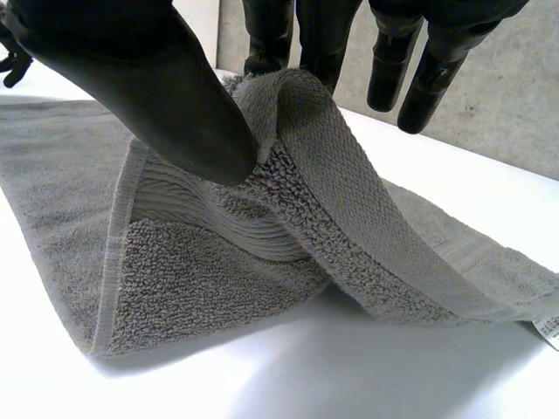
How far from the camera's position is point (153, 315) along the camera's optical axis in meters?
0.17

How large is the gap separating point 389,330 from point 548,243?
10.75 inches

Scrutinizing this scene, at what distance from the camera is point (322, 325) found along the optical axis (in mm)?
215

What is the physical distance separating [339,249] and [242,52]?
3.373ft

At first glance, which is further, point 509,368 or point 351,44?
point 351,44

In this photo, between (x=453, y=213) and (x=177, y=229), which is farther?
(x=453, y=213)

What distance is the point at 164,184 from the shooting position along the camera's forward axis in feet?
0.48

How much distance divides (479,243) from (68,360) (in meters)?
0.33

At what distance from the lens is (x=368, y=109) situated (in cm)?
81.0

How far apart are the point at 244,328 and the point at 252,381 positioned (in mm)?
29

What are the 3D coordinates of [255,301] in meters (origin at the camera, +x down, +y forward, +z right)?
(0.053, 0.193, -0.012)

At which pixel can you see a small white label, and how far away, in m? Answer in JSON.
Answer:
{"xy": [546, 327], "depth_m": 0.236}

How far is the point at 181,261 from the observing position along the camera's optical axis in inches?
6.64

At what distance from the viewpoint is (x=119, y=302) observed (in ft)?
0.53

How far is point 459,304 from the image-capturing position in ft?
0.63

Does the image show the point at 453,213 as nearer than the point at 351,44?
Yes

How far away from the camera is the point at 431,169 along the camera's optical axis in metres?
0.54

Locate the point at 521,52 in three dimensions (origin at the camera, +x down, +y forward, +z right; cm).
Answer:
(-26.5, 58.6, 42.2)
